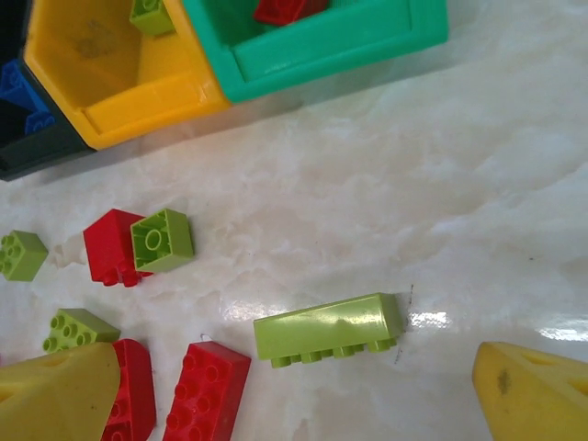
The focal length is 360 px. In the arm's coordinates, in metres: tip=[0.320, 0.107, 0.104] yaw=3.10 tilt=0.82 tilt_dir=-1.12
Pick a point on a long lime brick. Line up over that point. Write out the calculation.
Long lime brick: at (329, 329)
Spot straight below the gripper: (366, 343)
Offset right in the image ≈ -0.016 m
Offset up in the image ≈ 0.006 m
Image right, in the arm's axes = (cos(yaw), sin(yaw)) = (cos(3.10), sin(3.10)) = (-0.999, 0.042)
Image up, in the arm's axes = (-sin(yaw), cos(yaw)) = (-0.042, -0.999)
Move = offset right * image right + offset up * image up = -0.016 * (-0.999, 0.042) + 0.006 * (-0.042, -0.999) = (0.016, -0.007) m
Target = tip + move = (0.320, 0.107) + (0.016, -0.007) = (0.336, 0.100) m
Distance to move = sqrt(0.016^2 + (-0.007)^2) = 0.017 m
Lined up to begin with (within 0.02 m)? 0.017 < 0.02, so yes
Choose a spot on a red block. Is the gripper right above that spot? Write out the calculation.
Red block: at (108, 246)
Spot straight below the gripper: (366, 343)
Offset right in the image ≈ -0.164 m
Offset up in the image ≈ 0.055 m
Image right, in the arm's axes = (cos(yaw), sin(yaw)) = (cos(3.10), sin(3.10)) = (-0.999, 0.042)
Image up, in the arm's axes = (-sin(yaw), cos(yaw)) = (-0.042, -0.999)
Move = offset right * image right + offset up * image up = -0.164 * (-0.999, 0.042) + 0.055 * (-0.042, -0.999) = (0.162, -0.062) m
Target = tip + move = (0.320, 0.107) + (0.162, -0.062) = (0.482, 0.045) m
Distance to move = sqrt(0.162^2 + (-0.062)^2) = 0.173 m
Lined up (within 0.02 m)? 0.173 >= 0.02, so no
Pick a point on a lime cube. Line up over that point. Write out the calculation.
Lime cube: at (162, 239)
Spot straight below the gripper: (366, 343)
Offset right in the image ≈ -0.129 m
Offset up in the image ≈ 0.059 m
Image right, in the arm's axes = (cos(yaw), sin(yaw)) = (cos(3.10), sin(3.10)) = (-0.999, 0.042)
Image up, in the arm's axes = (-sin(yaw), cos(yaw)) = (-0.042, -0.999)
Move = offset right * image right + offset up * image up = -0.129 * (-0.999, 0.042) + 0.059 * (-0.042, -0.999) = (0.126, -0.064) m
Target = tip + move = (0.320, 0.107) + (0.126, -0.064) = (0.446, 0.043) m
Distance to move = sqrt(0.126^2 + (-0.064)^2) = 0.141 m
Lined up to begin with (within 0.02 m)? 0.141 >= 0.02, so no
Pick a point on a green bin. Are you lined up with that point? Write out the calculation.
Green bin: at (330, 46)
Spot straight below the gripper: (366, 343)
Offset right in the image ≈ -0.008 m
Offset up in the image ≈ 0.142 m
Image right, in the arm's axes = (cos(yaw), sin(yaw)) = (cos(3.10), sin(3.10)) = (-0.999, 0.042)
Image up, in the arm's axes = (-sin(yaw), cos(yaw)) = (-0.042, -0.999)
Move = offset right * image right + offset up * image up = -0.008 * (-0.999, 0.042) + 0.142 * (-0.042, -0.999) = (0.002, -0.142) m
Target = tip + move = (0.320, 0.107) + (0.002, -0.142) = (0.322, -0.035) m
Distance to move = sqrt(0.002^2 + (-0.142)^2) = 0.142 m
Lined up (within 0.02 m)? 0.142 >= 0.02, so no
